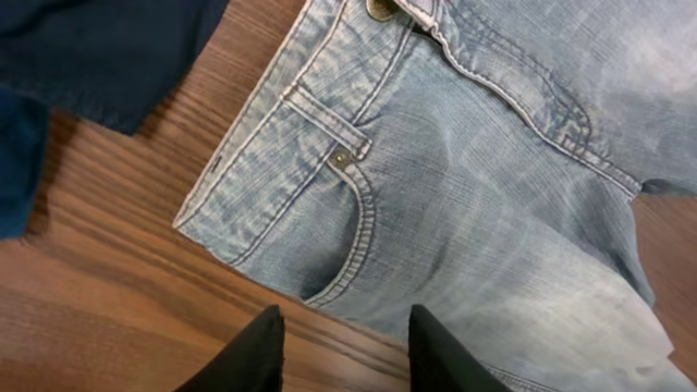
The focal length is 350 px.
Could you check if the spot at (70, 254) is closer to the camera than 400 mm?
Yep
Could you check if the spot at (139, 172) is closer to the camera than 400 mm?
Yep
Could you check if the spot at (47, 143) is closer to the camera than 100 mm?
Nope
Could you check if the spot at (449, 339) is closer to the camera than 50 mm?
Nope
